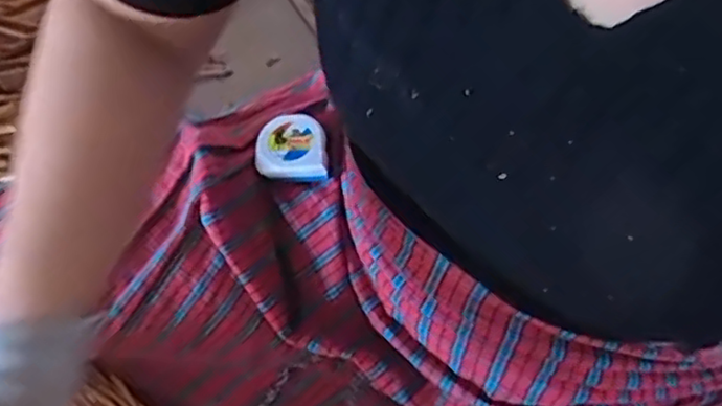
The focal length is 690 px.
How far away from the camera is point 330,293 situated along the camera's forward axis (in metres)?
0.497

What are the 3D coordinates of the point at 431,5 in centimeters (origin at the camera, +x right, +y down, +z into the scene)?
(2.6, -7.2, 25.0)

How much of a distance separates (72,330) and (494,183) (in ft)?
0.671

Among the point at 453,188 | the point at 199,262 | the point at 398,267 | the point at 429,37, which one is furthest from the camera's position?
the point at 199,262

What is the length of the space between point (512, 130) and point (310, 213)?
26.6 centimetres

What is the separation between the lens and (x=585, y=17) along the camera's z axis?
21.2cm

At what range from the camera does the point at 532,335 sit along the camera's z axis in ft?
1.289

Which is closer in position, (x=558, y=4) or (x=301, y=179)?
(x=558, y=4)

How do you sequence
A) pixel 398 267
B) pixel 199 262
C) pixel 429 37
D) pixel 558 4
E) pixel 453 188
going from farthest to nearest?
pixel 199 262
pixel 398 267
pixel 453 188
pixel 429 37
pixel 558 4

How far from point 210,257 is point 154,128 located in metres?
0.134

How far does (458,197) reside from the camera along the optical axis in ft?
0.947

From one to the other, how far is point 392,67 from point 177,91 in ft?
0.580

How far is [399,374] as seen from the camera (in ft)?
1.578

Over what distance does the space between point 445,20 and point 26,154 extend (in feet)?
0.753

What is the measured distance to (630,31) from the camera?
202 mm

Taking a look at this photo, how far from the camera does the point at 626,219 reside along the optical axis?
238 millimetres

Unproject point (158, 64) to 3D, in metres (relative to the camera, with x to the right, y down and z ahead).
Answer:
(-0.116, -0.080, 0.394)

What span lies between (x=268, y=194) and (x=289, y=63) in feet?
1.805

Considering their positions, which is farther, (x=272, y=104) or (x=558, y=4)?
(x=272, y=104)

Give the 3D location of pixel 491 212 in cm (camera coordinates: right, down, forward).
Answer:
(5.3, 0.4, 28.1)

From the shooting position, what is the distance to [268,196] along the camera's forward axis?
0.511 m

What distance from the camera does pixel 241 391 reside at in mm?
582

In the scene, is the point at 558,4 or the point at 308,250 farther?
the point at 308,250
